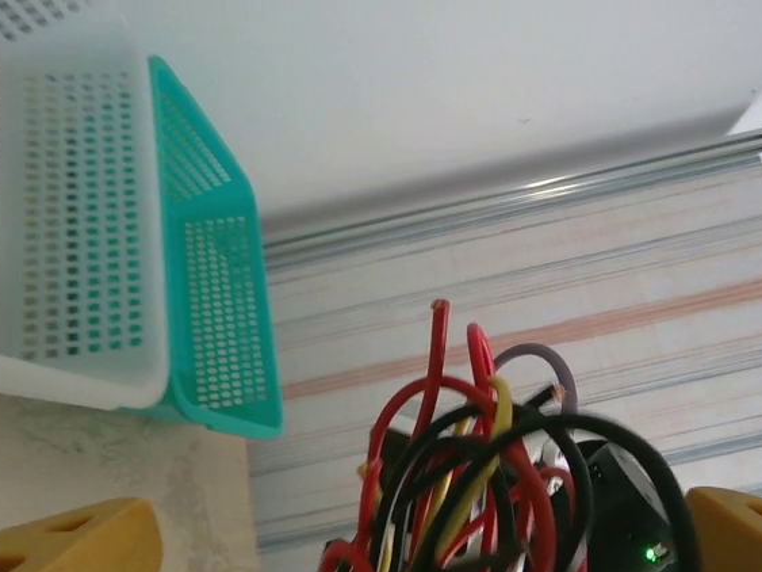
In which direction and by how much should the end effector translate sideways to align with the white basket seen at (71, 247) in cm? Answer in JSON. Positive means right. Answer: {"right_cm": -26.0}
How much farther forward along the tool axis is the white basket seen at (71, 247) than the fingertips in cm? Answer in JSON. Answer: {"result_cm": 31.2}
